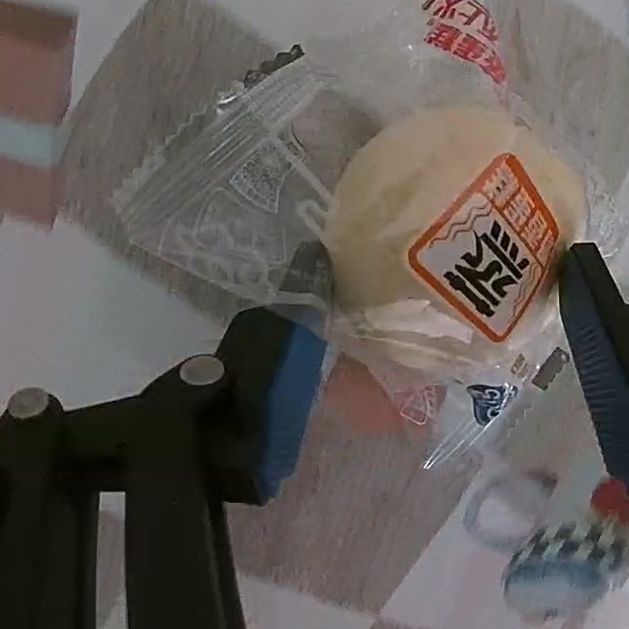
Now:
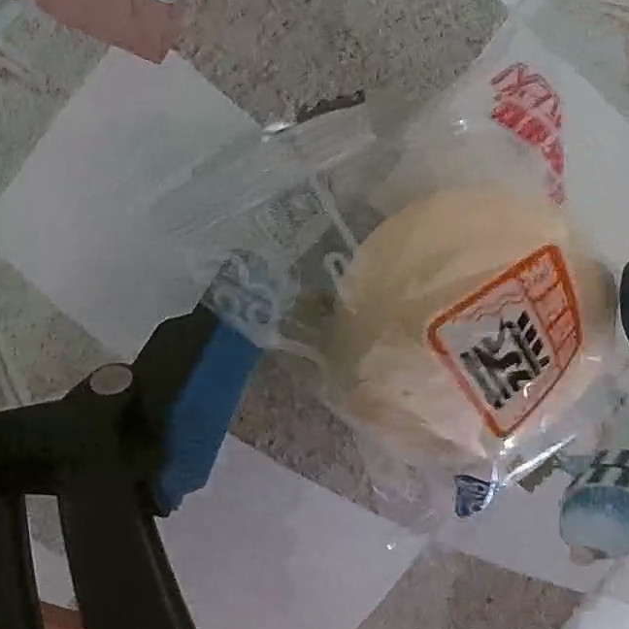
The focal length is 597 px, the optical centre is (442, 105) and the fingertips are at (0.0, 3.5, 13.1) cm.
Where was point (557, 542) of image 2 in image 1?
[506, 611]
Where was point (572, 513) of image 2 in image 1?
[517, 585]
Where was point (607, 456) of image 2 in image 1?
[546, 533]
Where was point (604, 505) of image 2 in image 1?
[550, 573]
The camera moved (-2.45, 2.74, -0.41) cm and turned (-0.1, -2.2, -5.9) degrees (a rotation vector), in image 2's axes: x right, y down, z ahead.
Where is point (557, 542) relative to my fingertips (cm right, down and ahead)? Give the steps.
Match in image 1: (506, 611)
Lens distortion: too large to triangulate
Depth by eye: about 13.6 cm
Right of the camera: about 3.3 cm
Down from the camera: about 12.6 cm
From the fingertips = (right, down, depth) - fingertips = (3.3, 12.6, 13.6) - (0.0, 3.5, 13.1) = (3.3, 9.1, 0.5) cm
Would closing now pinch that exact spot? no
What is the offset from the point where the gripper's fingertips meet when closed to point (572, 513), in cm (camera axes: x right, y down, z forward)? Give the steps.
Match in image 1: (517, 585)
Lens distortion: too large to triangulate
Depth by eye: about 13.8 cm
Right of the camera: about 3.7 cm
Down from the camera: about 11.6 cm
From the fingertips = (right, down, depth) - fingertips = (3.7, 11.6, 13.8) - (0.0, 3.5, 13.1) = (3.7, 8.1, 0.7) cm
Would closing now pinch that exact spot? no
